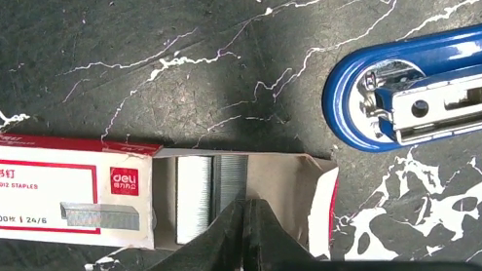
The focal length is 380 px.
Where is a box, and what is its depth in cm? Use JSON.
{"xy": [55, 189], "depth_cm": 13.5}
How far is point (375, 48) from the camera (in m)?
0.130
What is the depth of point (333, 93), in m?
0.132
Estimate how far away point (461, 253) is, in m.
0.158
